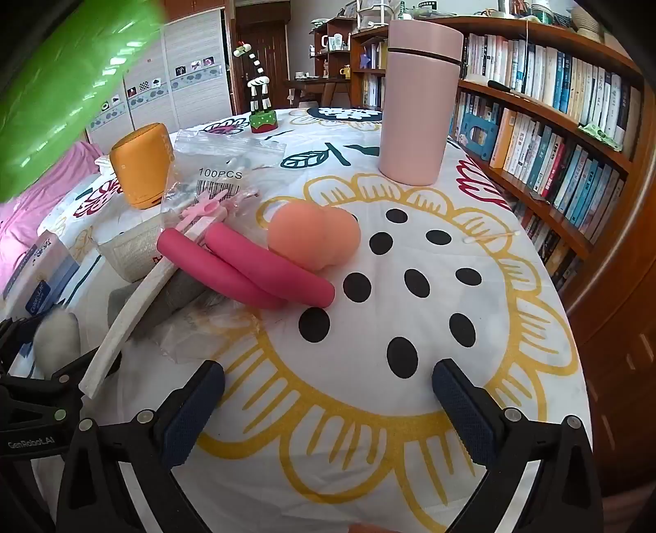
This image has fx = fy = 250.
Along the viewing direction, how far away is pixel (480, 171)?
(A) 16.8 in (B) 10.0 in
B
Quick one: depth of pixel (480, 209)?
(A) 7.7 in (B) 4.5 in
A
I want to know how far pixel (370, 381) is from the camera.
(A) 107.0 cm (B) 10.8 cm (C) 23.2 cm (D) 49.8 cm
B
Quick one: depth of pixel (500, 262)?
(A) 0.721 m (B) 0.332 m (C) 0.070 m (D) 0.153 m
D
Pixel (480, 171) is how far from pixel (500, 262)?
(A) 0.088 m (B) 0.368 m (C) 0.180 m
C
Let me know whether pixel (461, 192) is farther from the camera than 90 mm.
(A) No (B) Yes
B
